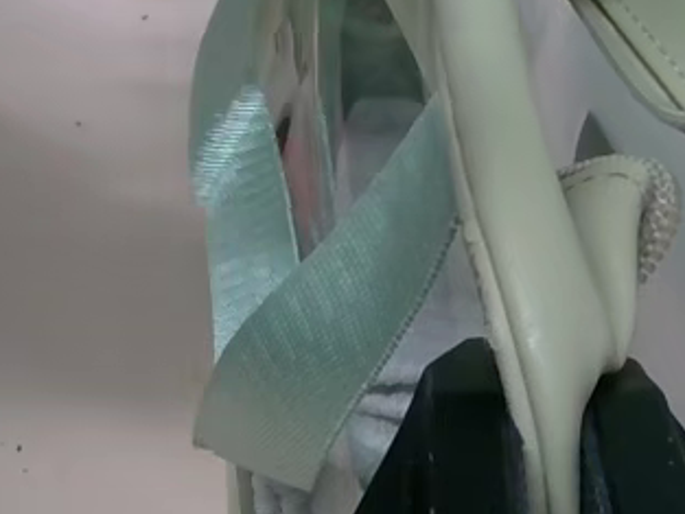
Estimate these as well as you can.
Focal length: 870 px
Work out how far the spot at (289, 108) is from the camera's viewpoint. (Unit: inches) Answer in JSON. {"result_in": 8.0}
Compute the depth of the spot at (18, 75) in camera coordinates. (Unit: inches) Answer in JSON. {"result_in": 13.9}
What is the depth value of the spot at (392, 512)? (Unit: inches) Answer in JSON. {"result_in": 2.6}
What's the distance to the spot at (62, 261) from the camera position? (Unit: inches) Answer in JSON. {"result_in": 11.1}
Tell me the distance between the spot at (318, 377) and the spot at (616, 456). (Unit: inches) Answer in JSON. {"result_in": 2.5}
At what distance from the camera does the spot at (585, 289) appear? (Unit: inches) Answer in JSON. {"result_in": 3.0}
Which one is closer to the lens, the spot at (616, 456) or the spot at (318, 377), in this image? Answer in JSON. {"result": "spot at (616, 456)"}
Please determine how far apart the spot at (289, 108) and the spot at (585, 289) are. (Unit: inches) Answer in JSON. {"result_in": 5.3}
